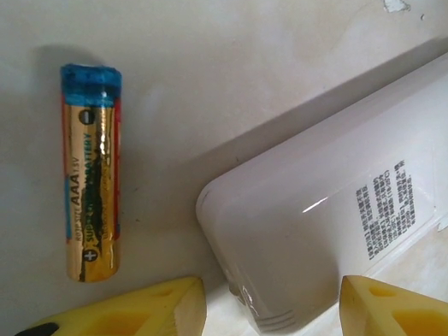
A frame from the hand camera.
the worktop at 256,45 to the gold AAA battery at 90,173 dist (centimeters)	4.7
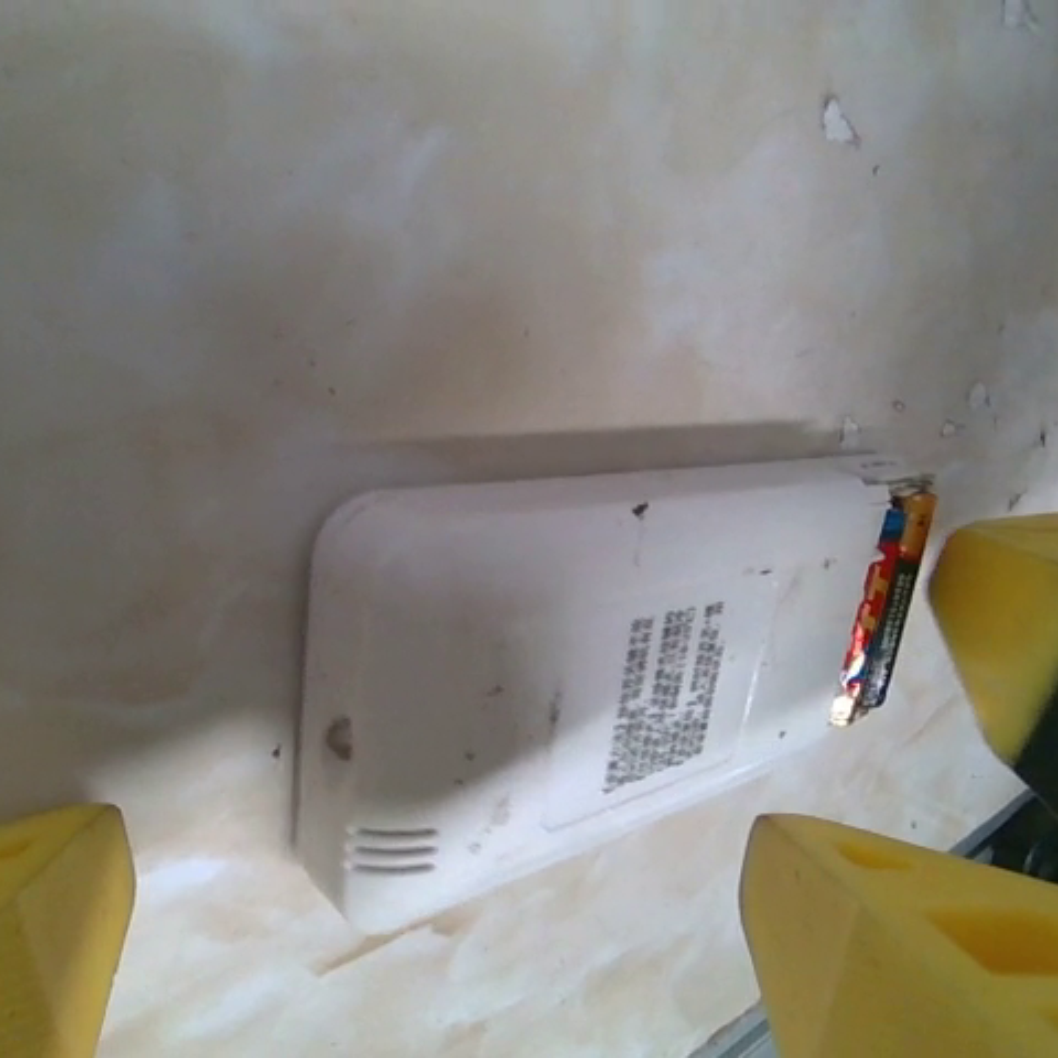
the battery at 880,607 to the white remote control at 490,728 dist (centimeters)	8.8
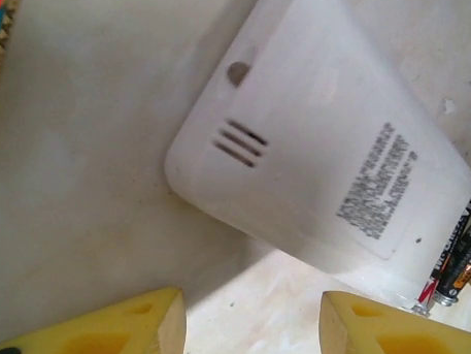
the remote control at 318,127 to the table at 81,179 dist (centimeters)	4.8
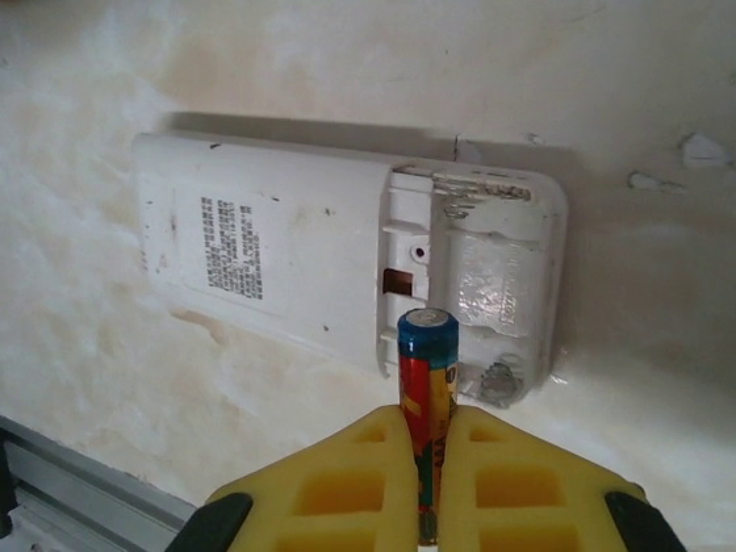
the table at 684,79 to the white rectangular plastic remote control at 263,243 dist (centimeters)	10.0
